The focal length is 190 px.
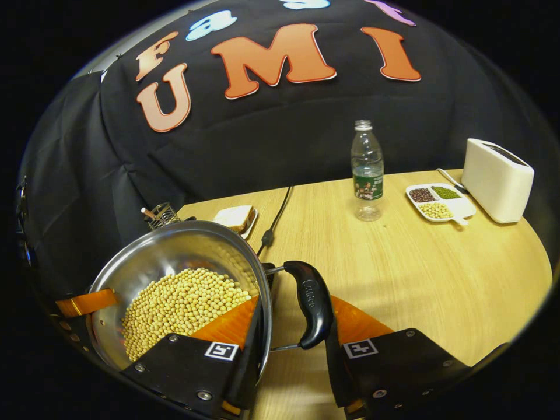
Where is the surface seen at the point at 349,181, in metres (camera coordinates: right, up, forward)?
(0.204, 0.098, 0.521)

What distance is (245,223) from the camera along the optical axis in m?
0.406

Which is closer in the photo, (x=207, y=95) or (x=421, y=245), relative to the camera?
(x=421, y=245)

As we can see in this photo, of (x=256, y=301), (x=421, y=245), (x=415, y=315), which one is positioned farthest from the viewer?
(x=421, y=245)

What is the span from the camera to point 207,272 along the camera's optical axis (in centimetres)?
20.5

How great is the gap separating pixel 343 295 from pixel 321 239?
139mm

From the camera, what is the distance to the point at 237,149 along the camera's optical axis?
584mm

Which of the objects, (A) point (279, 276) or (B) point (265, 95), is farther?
(B) point (265, 95)

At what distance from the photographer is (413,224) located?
300 mm

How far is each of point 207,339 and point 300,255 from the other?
0.885ft

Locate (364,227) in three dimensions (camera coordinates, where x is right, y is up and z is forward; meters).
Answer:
(0.168, -0.038, 0.342)

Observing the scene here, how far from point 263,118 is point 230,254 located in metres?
0.495

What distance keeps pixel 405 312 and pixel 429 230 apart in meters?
0.195

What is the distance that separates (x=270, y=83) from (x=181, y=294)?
0.601 meters

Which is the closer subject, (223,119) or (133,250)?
(133,250)

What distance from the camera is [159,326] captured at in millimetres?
138

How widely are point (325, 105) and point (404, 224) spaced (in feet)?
1.387

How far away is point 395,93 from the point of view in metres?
0.372

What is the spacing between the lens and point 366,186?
0.313 m

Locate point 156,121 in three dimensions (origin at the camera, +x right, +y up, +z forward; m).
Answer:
(-0.482, 0.391, 0.521)

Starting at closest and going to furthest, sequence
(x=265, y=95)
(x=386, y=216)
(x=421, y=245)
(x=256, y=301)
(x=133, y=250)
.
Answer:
(x=256, y=301) < (x=133, y=250) < (x=421, y=245) < (x=386, y=216) < (x=265, y=95)

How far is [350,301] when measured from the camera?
219mm

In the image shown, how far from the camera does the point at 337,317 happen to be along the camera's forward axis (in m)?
0.090
